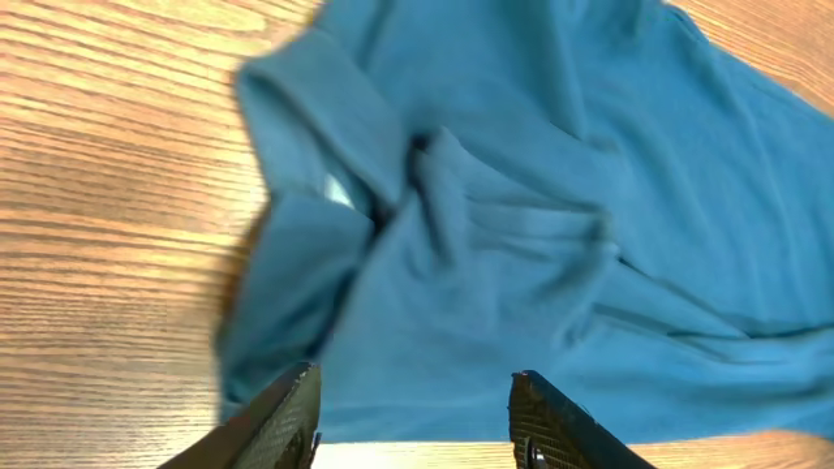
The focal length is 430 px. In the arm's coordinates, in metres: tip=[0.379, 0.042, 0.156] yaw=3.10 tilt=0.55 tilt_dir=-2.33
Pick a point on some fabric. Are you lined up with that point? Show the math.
Fabric: pixel (549, 176)
Spot straight below the gripper: (312, 281)
Error right in the picture: about 0.163 m
Error up in the picture: about 0.066 m
Picture right, in the arm's axes = (cos(yaw), sin(yaw)) = (cos(3.10), sin(3.10)) = (-0.999, 0.042)
Picture up, in the arm's axes = (-sin(yaw), cos(yaw)) = (-0.042, -0.999)
Move = error right * picture right + error up * picture up = 0.163 * (-0.999, 0.042) + 0.066 * (-0.042, -0.999) = (-0.166, -0.059) m
Goal = tip + move = (0.379, 0.042) + (-0.166, -0.059) = (0.213, -0.017) m
Distance to move = sqrt((-0.166)^2 + (-0.059)^2) = 0.176 m
Lined up (within 0.02 m)? 0.176 >= 0.02, so no
